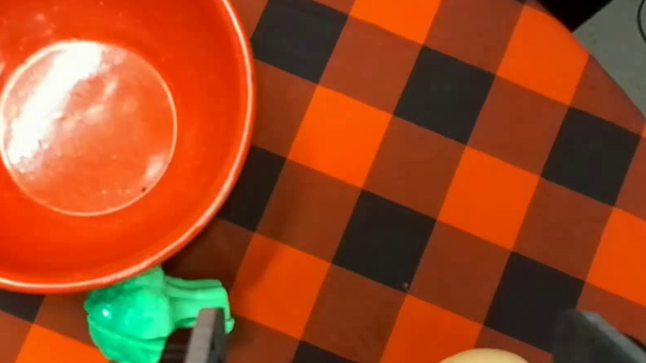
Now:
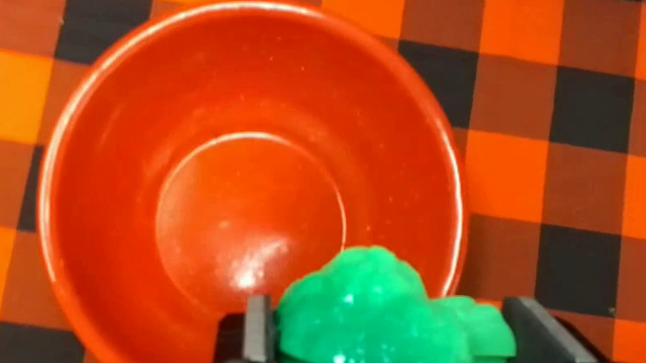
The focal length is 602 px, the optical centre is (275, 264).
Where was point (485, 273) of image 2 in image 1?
[294, 221]
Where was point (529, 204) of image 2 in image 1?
[355, 168]
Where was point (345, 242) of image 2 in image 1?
[169, 161]
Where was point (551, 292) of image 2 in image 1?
[351, 254]
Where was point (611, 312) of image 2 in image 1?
[405, 287]
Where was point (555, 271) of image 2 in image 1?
[362, 237]
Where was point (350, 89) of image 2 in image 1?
[186, 11]
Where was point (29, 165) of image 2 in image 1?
out of view
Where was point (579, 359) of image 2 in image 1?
on the gripper
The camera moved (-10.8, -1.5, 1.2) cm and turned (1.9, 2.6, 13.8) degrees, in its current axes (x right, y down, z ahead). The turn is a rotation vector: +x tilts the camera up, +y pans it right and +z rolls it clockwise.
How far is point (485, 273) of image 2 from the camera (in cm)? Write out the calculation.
In image 1: (294, 221)
Lens distortion: small
Corrected for the turn = (294, 221) rotated by (-1.9, -2.6, -13.8) degrees = (259, 241)
Shift in x = 259 - 485 = -226 px
Pixels from centre = 259 - 275 = -16 px
Depth = (focal length × move right - pixels from centre × move ahead) / shift = (602 × (-10.8) - (-16) × 1.2) / (-226) = (-6501.6 - (-19.2)) / (-226) = -6482.4 / (-226) = 28.7 cm
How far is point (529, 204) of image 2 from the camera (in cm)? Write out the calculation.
In image 1: (355, 168)
Lens distortion: small
Corrected for the turn = (355, 168) rotated by (-1.9, -2.6, -13.8) degrees = (305, 176)
Shift in x = 305 - 529 = -224 px
Pixels from centre = 305 - 275 = 30 px
Depth = (focal length × move right - pixels from centre × move ahead) / shift = (602 × (-10.8) - 30 × 1.2) / (-224) = (-6501.6 - 36) / (-224) = -6537.6 / (-224) = 29.2 cm
